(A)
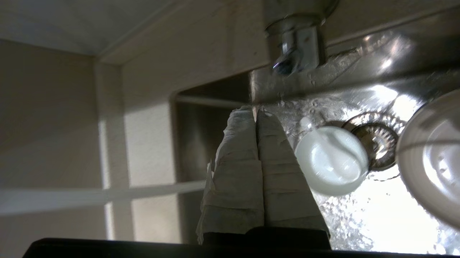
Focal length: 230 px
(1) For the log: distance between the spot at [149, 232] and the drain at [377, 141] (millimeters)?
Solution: ~422 mm
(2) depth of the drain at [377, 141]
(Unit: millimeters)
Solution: Looks like 370 mm.
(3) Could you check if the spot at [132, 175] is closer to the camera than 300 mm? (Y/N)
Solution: N
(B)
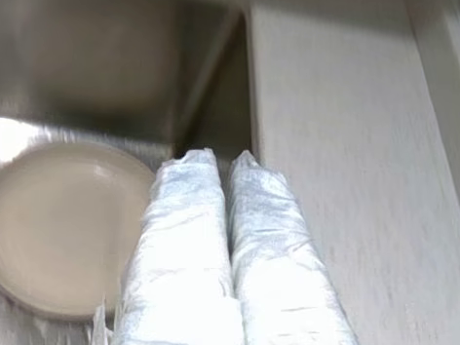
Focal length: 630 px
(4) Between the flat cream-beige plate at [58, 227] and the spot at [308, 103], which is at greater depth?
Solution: The flat cream-beige plate at [58, 227] is further away.
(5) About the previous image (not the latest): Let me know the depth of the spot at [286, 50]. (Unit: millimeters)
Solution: It's roughly 182 mm from the lens.
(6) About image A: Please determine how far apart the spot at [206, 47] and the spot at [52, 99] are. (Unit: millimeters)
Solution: It comes to 304 mm.
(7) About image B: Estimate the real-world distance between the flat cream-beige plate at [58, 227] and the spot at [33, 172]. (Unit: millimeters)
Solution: I get 69 mm.
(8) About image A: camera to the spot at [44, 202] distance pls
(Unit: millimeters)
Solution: The depth is 383 mm.
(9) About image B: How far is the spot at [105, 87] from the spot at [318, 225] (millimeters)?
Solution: Around 295 mm, point to point.
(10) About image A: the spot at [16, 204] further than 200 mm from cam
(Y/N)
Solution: Y
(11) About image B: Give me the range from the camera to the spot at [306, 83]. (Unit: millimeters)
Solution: Close to 527 mm.
